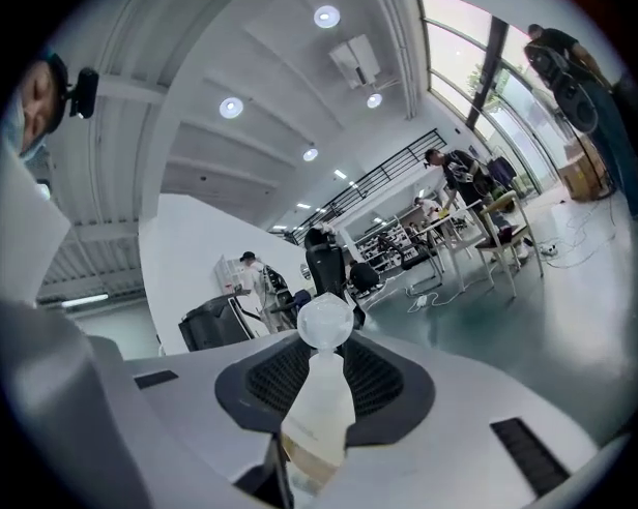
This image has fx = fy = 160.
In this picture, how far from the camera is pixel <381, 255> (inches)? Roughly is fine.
about 230 in
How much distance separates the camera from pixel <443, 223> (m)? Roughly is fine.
about 1.28 m
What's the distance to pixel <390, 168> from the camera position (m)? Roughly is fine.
about 4.98 m
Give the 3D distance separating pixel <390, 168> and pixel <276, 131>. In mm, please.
about 4347 mm
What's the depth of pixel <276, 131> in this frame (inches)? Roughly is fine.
about 180 in
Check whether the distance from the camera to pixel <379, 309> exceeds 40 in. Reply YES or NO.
YES
